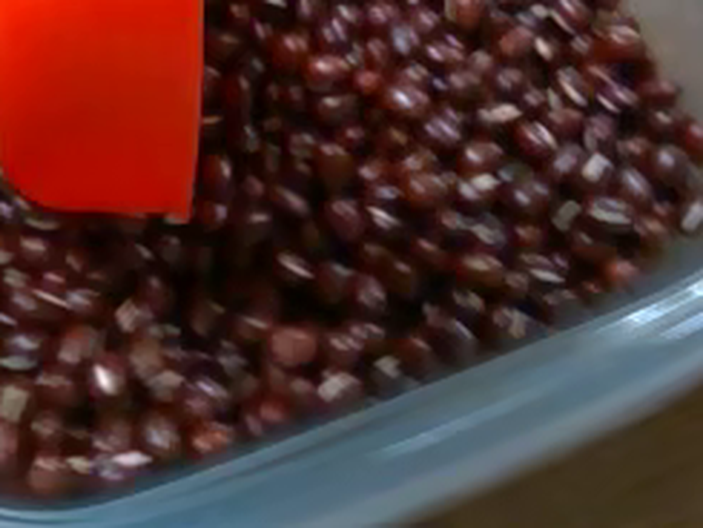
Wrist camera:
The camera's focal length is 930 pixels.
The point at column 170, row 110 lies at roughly 11.4 cm from the camera.
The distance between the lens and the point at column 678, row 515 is 20.4 cm.
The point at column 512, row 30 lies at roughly 16.1 cm from the camera.
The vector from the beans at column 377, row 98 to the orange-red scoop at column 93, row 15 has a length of 5.7 cm.
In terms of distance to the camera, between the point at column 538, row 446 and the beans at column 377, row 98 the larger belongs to the beans at column 377, row 98.
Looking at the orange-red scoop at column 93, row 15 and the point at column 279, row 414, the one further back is the point at column 279, row 414.
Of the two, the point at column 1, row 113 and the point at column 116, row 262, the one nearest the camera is the point at column 1, row 113.
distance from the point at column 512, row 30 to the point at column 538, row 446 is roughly 7.3 cm
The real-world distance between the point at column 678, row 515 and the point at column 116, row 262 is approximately 13.1 cm.
